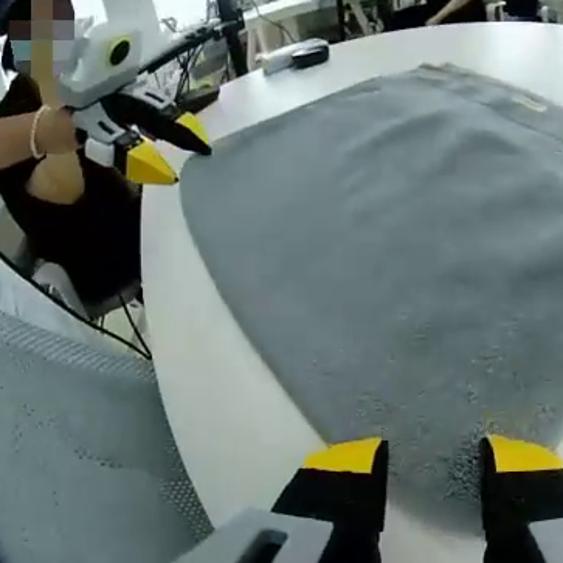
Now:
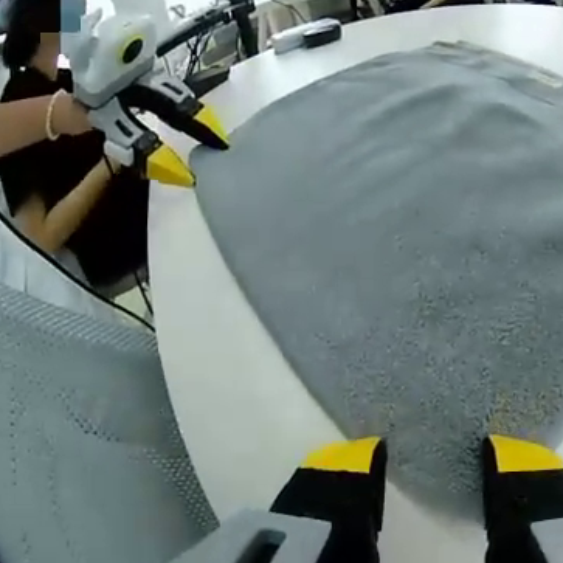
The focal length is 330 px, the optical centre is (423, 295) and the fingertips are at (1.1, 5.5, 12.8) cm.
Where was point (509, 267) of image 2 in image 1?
[494, 296]
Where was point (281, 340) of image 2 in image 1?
[273, 364]
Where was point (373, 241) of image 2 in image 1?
[362, 269]
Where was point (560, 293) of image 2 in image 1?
[543, 320]
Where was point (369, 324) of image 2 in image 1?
[360, 350]
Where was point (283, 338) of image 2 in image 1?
[274, 362]
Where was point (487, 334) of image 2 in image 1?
[474, 359]
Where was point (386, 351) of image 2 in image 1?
[377, 375]
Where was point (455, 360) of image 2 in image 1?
[443, 384]
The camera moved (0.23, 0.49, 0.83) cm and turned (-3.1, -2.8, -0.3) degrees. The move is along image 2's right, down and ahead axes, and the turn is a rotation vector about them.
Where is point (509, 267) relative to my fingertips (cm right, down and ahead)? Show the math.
Match in image 1: (494, 296)
Lens distortion: too large to triangulate
Depth: about 16.1 cm
Right of the camera = (x - centre x) * depth / focal length = (509 - 423) * 16.1 / 330 = 4.2 cm
Down from the camera = (y - centre y) * depth / focal length = (267 - 295) * 16.1 / 330 = -1.4 cm
From the fingertips = (right, down, depth) - fingertips = (4.2, -1.4, 16.1) - (1.1, 5.5, 12.8) = (3.1, -6.9, 3.3) cm
Between the fingers? no
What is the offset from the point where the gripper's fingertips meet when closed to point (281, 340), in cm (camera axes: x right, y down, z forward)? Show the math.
Match in image 1: (273, 364)
Lens distortion: too large to triangulate
Depth: about 14.9 cm
Right of the camera: about -6.9 cm
Down from the camera: about 2.2 cm
From the fingertips = (right, down, depth) - fingertips = (-6.9, 2.2, 14.9) - (1.1, 5.5, 12.8) = (-8.0, -3.3, 2.1) cm
Between the fingers? no
